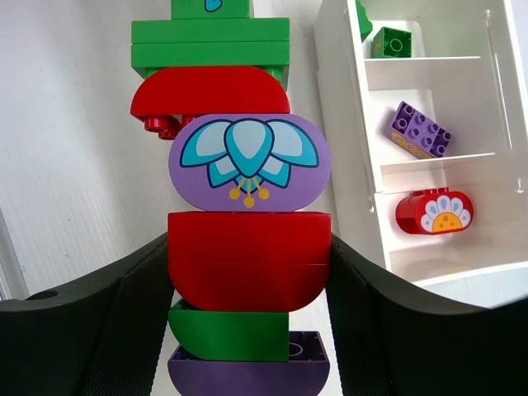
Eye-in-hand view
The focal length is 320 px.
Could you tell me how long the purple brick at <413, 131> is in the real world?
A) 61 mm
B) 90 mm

A

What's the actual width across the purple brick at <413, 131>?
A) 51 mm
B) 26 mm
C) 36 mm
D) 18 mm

C

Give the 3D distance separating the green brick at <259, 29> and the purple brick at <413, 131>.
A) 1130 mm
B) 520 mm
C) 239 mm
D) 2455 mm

C

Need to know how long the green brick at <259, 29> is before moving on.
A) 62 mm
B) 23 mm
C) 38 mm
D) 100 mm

A

